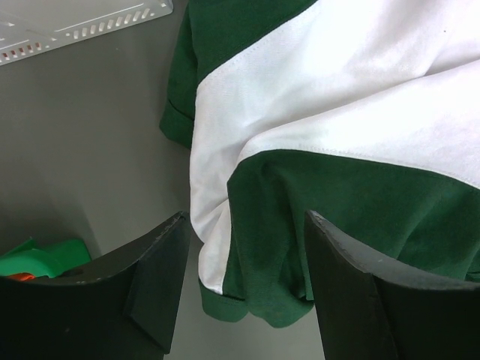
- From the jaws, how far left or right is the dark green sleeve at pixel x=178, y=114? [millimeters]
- About 46mm to the left, I think.
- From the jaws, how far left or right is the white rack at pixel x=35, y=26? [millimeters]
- About 127mm to the left, I think.
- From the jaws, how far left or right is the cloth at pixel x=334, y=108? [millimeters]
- About 62mm to the right, I think.
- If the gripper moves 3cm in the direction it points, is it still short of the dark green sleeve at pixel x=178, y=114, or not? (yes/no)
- yes
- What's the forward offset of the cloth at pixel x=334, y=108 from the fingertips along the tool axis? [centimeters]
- The cloth at pixel x=334, y=108 is 9.3cm ahead.
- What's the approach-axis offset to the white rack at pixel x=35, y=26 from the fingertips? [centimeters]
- Around 10.1cm to go.
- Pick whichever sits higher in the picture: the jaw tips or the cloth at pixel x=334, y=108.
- In the picture, the cloth at pixel x=334, y=108 appears higher than the jaw tips.
